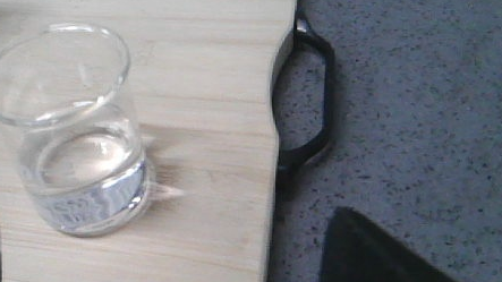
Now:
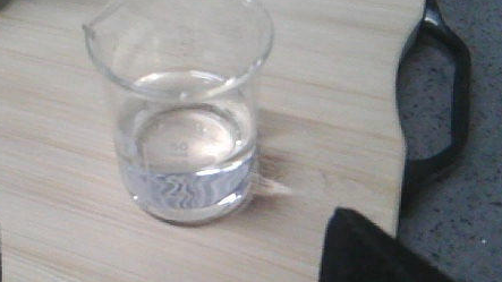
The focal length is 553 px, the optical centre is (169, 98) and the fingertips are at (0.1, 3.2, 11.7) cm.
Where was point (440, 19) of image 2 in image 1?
[309, 28]
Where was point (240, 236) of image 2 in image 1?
[141, 237]
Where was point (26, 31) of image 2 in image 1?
out of view
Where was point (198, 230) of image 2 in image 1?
[105, 238]
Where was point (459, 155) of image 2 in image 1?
[330, 140]
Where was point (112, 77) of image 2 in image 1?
[3, 119]
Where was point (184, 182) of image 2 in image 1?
[84, 198]
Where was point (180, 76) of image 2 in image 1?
[65, 108]
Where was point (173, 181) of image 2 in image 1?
[75, 199]
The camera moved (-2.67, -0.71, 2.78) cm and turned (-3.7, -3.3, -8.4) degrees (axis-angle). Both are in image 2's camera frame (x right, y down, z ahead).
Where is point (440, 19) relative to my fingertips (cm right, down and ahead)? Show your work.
Same point in image 1: (309, 28)
Lens distortion: small
Corrected for the turn = (309, 28) rotated by (3.7, 3.3, 8.4) degrees = (356, 14)
Parallax in x = 356 - 440 = -84 px
Pixels from centre = 356 - 169 = 187 px
Depth = (focal length * move right - pixels from centre * move ahead) / parallax = (553 * (-2.67) - 187 * 2.78) / (-84) = (-1476.51 - 519.86) / (-84) = -1996.37 / (-84) = 23.8 cm
Right of the camera ~ 11.5 cm
Down from the camera ~ -3.4 cm
Offset = (right, down, depth) - fingertips = (11.5, -3.4, 23.8) - (0.1, 3.2, 11.7) = (11.4, -6.6, 12.1) cm
Would the fingertips close on that exact spot? no
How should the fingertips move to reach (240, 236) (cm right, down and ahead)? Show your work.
Same point in image 1: (141, 237)
Lens distortion: small
Corrected for the turn = (141, 237) rotated by (3.7, 3.3, 8.4) degrees = (156, 196)
Parallax in x = 156 - 240 = -84 px
Pixels from centre = 156 - 169 = -13 px
Depth = (focal length * move right - pixels from centre * move ahead) / parallax = (553 * (-2.67) - (-13) * 2.78) / (-84) = (-1476.51 - (-36.14)) / (-84) = -1440.37 / (-84) = 17.1 cm
Right of the camera = (x - centre x) * depth / focal length = (240 - 169) * 17.1 / 553 = 2.2 cm
Down from the camera = (y - centre y) * depth / focal length = (236 - 98) * 17.1 / 553 = 4.3 cm
Offset = (right, down, depth) - fingertips = (2.2, 4.3, 17.1) - (0.1, 3.2, 11.7) = (2.1, 1.1, 5.4) cm
Would the fingertips close on that exact spot? no
